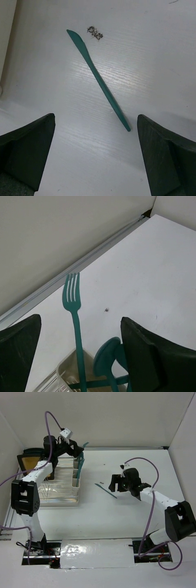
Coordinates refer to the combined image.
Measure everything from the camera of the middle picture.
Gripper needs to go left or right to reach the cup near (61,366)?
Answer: left
